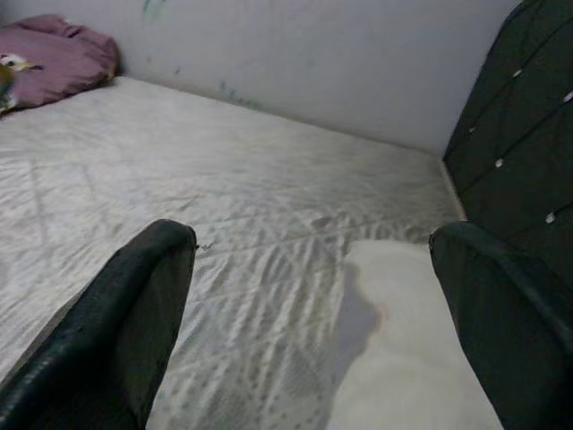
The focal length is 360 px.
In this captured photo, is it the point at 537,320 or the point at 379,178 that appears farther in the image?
the point at 379,178

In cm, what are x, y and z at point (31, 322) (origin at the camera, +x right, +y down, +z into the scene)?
(-33.5, 14.6, 48.3)

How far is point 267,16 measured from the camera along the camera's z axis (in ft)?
3.96

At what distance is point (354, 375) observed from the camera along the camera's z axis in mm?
384

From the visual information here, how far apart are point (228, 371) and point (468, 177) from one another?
2.619 feet

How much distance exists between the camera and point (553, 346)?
0.06m

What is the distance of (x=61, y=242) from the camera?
61.4 centimetres

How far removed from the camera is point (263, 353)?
51.0 cm

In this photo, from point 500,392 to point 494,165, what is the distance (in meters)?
0.90

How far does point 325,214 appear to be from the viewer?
32.55 inches

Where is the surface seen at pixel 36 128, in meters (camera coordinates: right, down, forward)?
(-0.640, -0.212, 0.936)

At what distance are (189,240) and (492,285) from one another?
2.78 inches

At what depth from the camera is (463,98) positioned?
3.804ft

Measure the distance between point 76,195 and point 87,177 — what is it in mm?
72

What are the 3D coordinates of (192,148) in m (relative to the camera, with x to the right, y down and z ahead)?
(-0.252, -0.171, 0.989)

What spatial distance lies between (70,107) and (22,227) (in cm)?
59.7

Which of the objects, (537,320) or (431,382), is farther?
(431,382)

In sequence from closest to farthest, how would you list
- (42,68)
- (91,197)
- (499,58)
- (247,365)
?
(247,365), (91,197), (499,58), (42,68)

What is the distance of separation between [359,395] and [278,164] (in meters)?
0.71

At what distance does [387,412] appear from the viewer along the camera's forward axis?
12.89 inches

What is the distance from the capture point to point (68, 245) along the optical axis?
61.0cm

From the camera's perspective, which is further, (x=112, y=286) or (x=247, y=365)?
(x=247, y=365)

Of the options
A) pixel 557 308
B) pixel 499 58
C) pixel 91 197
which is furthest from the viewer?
pixel 499 58
